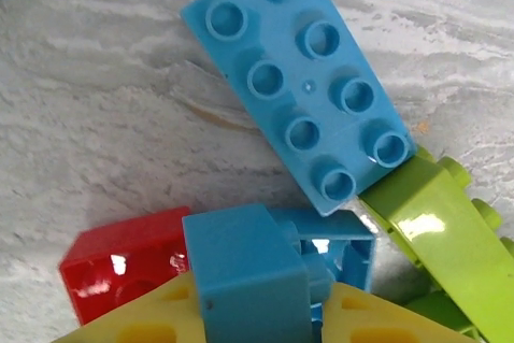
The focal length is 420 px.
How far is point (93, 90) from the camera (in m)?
0.114
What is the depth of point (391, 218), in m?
0.101
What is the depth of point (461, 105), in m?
0.131
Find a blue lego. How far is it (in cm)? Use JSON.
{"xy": [269, 24], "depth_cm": 9.8}
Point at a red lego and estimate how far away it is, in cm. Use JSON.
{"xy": [116, 262], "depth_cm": 10.3}
